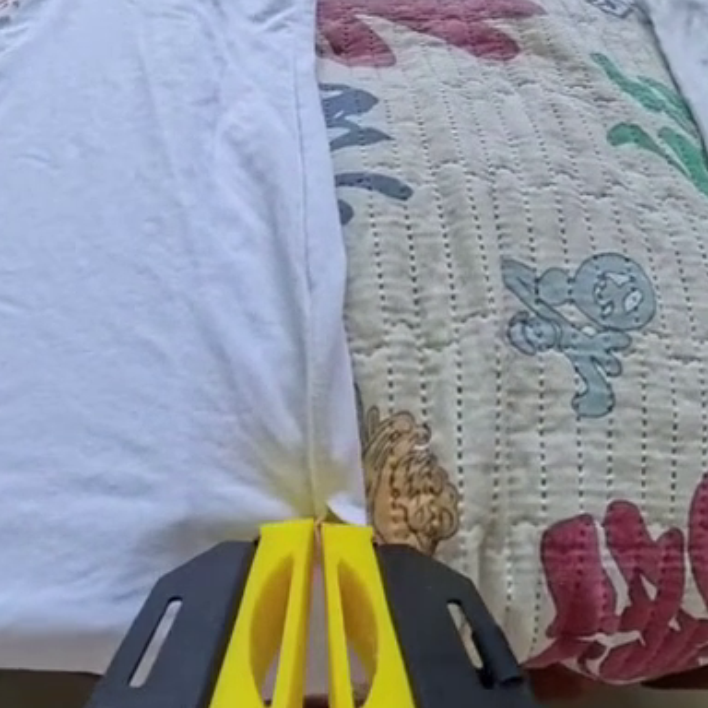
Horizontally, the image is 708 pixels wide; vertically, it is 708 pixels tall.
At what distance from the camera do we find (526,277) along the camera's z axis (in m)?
0.407

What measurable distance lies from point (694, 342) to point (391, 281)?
0.838 ft

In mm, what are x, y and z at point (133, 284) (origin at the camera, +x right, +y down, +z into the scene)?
(-153, -57, 358)

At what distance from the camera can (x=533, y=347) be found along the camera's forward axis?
0.386 m

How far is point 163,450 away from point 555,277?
32.2 centimetres

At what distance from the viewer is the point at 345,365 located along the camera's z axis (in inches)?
14.00

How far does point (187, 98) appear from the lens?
0.456 meters

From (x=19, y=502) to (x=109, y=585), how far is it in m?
0.085

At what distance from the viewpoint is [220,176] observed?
414 mm

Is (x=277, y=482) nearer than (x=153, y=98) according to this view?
Yes

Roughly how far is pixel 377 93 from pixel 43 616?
52.4 centimetres

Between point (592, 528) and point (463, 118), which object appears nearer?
point (592, 528)

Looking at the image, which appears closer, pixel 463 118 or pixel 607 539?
pixel 607 539

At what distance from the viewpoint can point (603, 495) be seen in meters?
0.350

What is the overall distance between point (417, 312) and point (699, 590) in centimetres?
31.8

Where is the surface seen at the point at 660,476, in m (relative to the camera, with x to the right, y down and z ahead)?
(0.238, 0.076, 0.355)

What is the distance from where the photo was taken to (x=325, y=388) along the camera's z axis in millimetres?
345

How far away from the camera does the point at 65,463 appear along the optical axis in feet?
0.957

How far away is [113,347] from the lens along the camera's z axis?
1.093 feet

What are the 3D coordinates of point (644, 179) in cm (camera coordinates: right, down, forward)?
(27.5, -18.8, 47.1)
